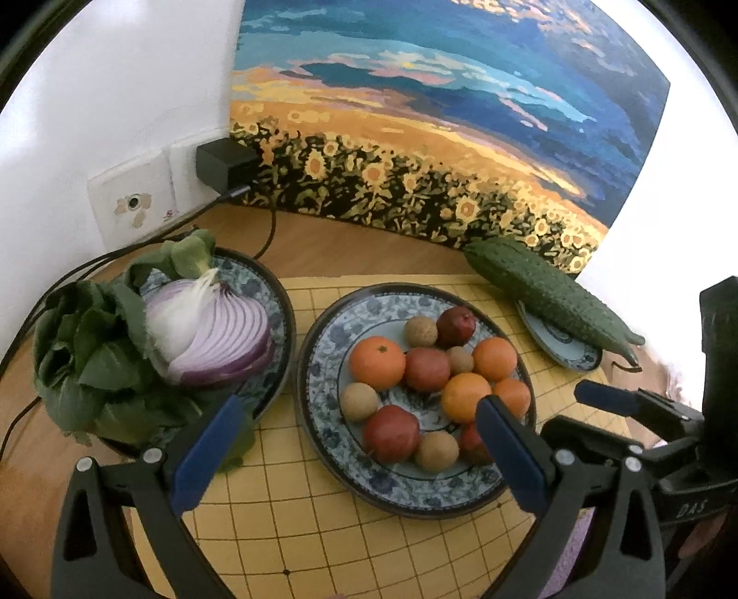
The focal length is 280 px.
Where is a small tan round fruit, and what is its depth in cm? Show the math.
Pixel: (360, 400)
Opposite edges: (341, 409), (376, 392)
Apparent size = sqrt((376 - 341)**2 + (409 - 392)**2) = 39 px
Physical size ~ 2.2 cm
Distance = focal length * physical size / apparent size = 280 * 2.2 / 39 = 15.8 cm
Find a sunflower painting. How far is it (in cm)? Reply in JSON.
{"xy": [452, 123], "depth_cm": 22.0}
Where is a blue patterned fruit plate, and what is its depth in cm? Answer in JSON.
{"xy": [403, 490], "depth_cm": 13.7}
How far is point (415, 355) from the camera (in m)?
0.177
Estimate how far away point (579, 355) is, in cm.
24.3
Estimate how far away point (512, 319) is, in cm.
26.3
